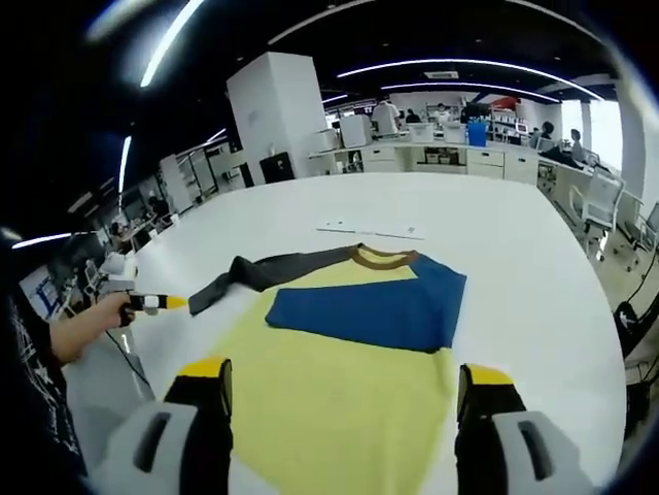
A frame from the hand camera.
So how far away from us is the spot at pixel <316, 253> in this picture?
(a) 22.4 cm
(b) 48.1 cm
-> b
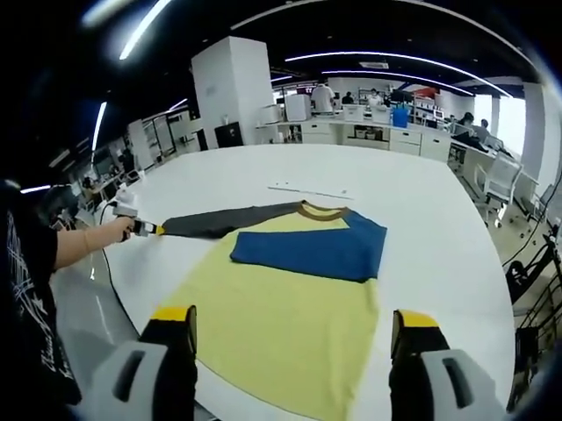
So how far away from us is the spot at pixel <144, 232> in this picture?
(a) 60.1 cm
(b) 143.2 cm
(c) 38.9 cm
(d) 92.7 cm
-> c
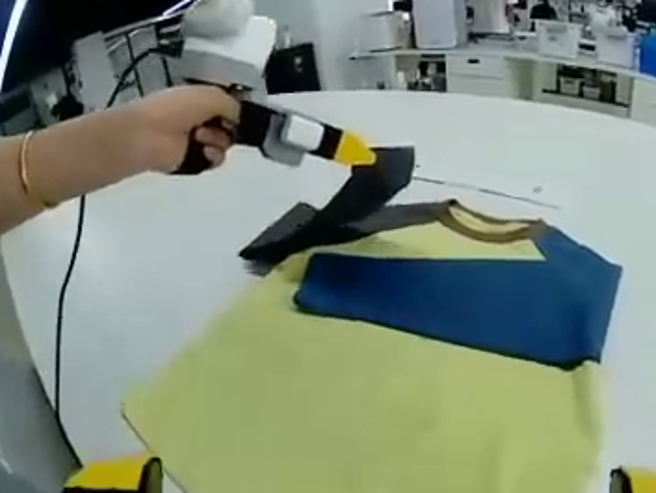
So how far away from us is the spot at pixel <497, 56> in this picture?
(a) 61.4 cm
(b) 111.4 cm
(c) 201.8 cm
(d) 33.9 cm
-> c
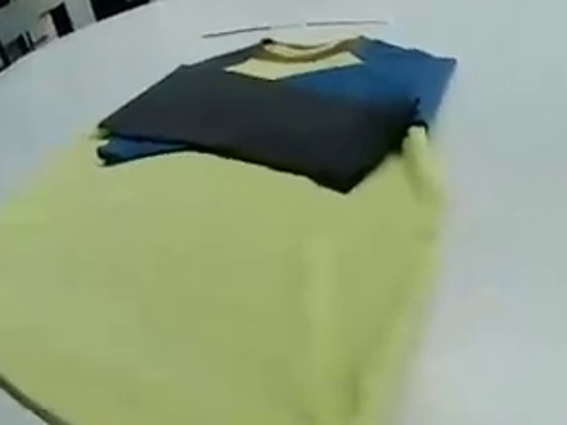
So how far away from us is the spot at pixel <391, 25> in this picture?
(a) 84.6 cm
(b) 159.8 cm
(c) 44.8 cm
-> c
